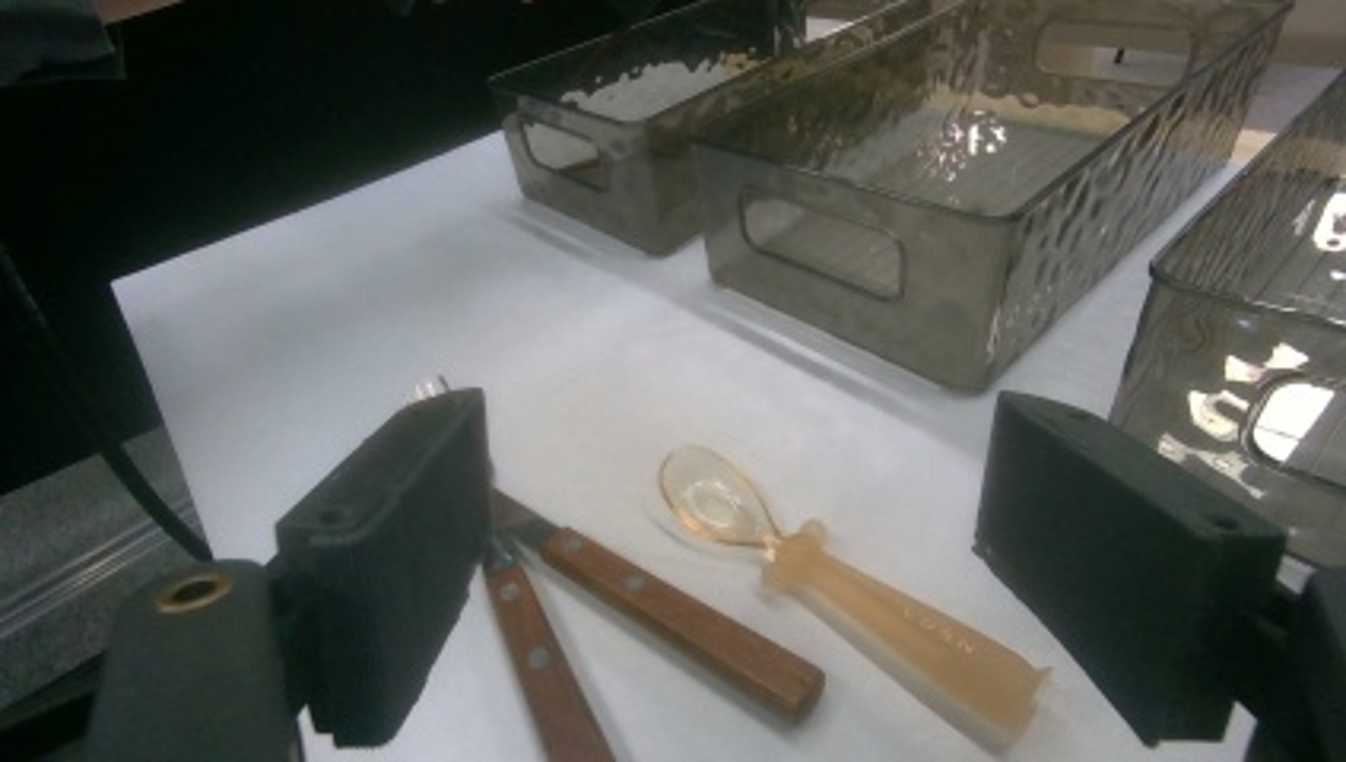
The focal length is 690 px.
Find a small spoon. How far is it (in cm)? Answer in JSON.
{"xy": [972, 681], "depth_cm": 17.3}
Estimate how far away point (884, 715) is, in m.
0.181
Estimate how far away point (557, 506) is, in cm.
25.5
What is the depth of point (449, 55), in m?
1.102
